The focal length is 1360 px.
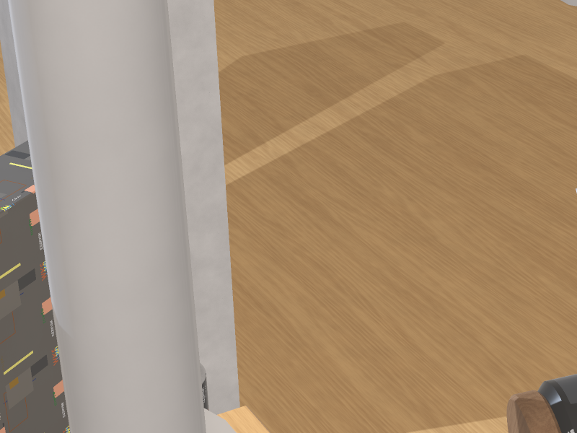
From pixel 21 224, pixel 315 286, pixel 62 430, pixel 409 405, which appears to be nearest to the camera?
pixel 21 224

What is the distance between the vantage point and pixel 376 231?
9.197ft

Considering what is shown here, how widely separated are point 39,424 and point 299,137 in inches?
93.45

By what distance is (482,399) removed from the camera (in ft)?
7.39

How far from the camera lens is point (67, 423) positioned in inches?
36.87

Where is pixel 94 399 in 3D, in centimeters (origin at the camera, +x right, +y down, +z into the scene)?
(-11.1, 10.5, 77.8)

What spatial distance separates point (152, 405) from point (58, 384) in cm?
16.0

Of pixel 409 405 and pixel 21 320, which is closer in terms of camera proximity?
pixel 21 320

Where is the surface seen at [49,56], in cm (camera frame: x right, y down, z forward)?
(-12.0, -8.0, 68.5)

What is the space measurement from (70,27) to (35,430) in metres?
0.34

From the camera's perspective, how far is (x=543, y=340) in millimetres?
2407

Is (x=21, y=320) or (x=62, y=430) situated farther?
(x=62, y=430)

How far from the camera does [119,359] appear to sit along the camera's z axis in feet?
2.50

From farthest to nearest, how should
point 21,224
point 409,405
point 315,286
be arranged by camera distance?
1. point 315,286
2. point 409,405
3. point 21,224

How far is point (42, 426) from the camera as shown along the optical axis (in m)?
0.91

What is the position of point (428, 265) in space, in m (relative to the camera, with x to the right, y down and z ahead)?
(0.273, 0.097, 2.664)

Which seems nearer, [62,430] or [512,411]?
[512,411]

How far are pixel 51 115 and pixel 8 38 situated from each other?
5.673 feet

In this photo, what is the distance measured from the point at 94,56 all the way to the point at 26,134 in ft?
5.83

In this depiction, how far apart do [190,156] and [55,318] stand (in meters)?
1.14

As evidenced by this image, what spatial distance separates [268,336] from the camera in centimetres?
245.3

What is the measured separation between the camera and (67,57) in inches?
26.85

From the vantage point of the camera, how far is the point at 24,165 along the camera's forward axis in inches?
35.09
